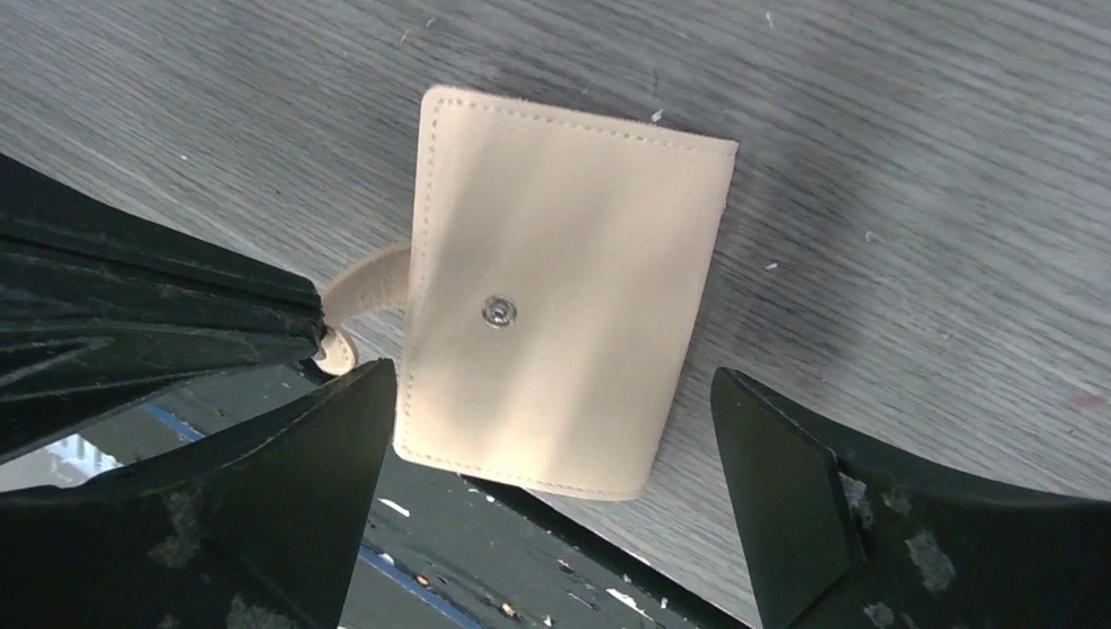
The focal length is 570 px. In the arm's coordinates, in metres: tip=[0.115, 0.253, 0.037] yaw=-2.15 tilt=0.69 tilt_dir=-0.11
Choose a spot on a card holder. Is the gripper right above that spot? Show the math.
Card holder: at (545, 281)
Spot straight below the gripper: (549, 378)
Gap right in the image ≈ -0.001 m
Gap up in the image ≈ 0.027 m
Image right, in the arm's axes = (cos(yaw), sin(yaw)) = (cos(-2.15), sin(-2.15)) = (-0.547, -0.837)
Image up, in the arm's axes = (-sin(yaw), cos(yaw)) = (0.837, -0.547)
Move = gap right × image right + gap up × image up = -0.001 × (-0.547, -0.837) + 0.027 × (0.837, -0.547) = (0.023, -0.014) m
Target = tip + move = (0.115, 0.253) + (0.023, -0.014) = (0.138, 0.239) m
Distance to move = √(0.023² + (-0.014)²) = 0.027 m
Lined up (within 0.02 m)? 0.027 ≥ 0.02, so no
